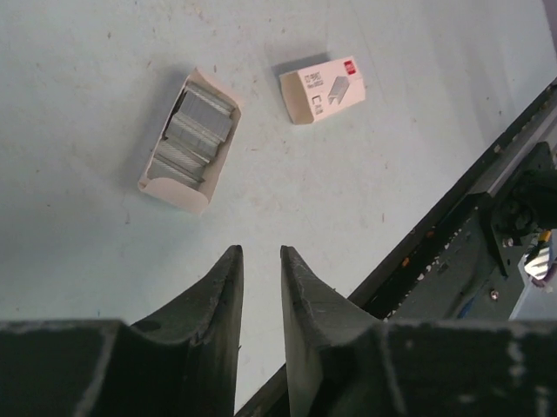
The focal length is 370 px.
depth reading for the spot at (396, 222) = 283 millimeters
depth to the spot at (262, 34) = 217 millimeters
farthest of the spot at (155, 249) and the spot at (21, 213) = the spot at (155, 249)
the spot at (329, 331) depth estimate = 68 millimeters
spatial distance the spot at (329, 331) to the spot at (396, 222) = 229 millimeters
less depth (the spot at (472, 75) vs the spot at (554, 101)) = the spot at (472, 75)
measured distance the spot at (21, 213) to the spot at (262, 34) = 157 millimeters
